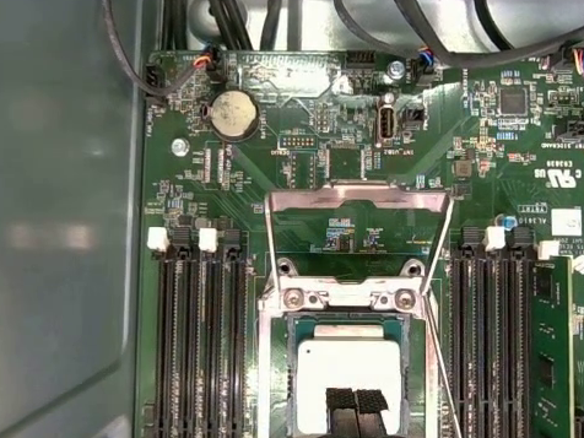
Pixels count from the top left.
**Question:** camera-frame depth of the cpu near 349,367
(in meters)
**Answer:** 0.199 m, roughly.

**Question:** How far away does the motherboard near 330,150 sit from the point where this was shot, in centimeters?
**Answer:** The camera is 21.1 cm from the motherboard near 330,150.

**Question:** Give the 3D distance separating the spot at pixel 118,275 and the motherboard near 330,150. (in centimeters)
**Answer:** 10.2 cm or so.

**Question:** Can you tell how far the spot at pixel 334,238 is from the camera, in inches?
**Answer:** Depth: 8.3 in.

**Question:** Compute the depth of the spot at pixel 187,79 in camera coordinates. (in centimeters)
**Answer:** It's roughly 20.1 cm from the lens.

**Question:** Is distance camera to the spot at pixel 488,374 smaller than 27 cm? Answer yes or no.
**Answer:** yes

